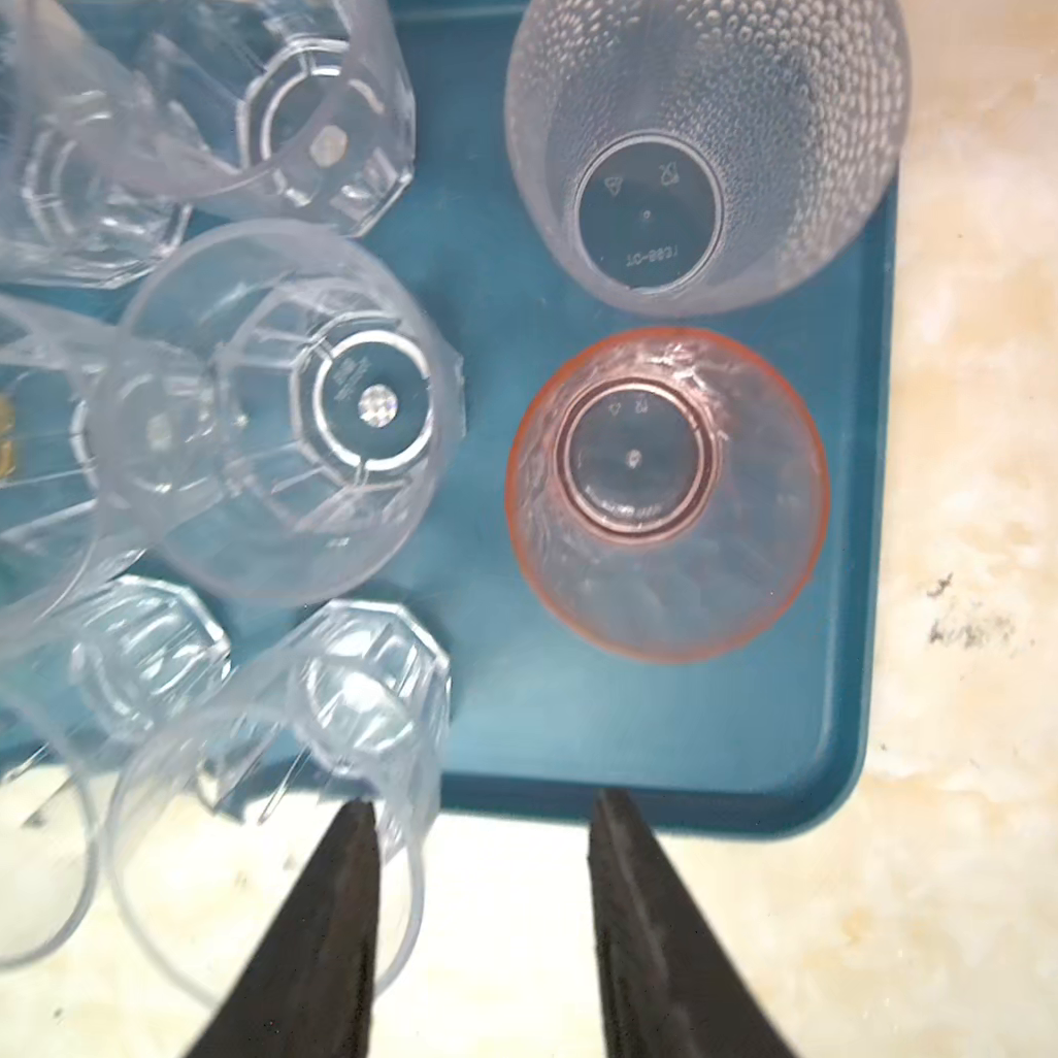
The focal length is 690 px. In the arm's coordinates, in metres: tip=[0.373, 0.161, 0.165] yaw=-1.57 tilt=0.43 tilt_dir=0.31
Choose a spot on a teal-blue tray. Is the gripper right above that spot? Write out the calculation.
Teal-blue tray: pixel (646, 737)
Where the gripper would land: (551, 571)
Error right in the picture ≈ 0.035 m
Error up in the picture ≈ -0.055 m
Picture right, in the arm's axes = (cos(yaw), sin(yaw)) = (cos(-1.57), sin(-1.57)) = (0.001, -1.000)
Picture up, in the arm's axes = (-sin(yaw), cos(yaw)) = (1.000, 0.001)
Move = error right × picture right + error up × picture up = 0.035 × (0.001, -1.000) + (-0.055) × (1.000, 0.001) = (-0.055, -0.035) m
Goal = tip + move = (0.373, 0.161) + (-0.055, -0.035) = (0.318, 0.126) m
Length of the move = √((-0.055)² + (-0.035)²) = 0.065 m
Lined up (within 0.02 m)? 0.065 ≥ 0.02, so no
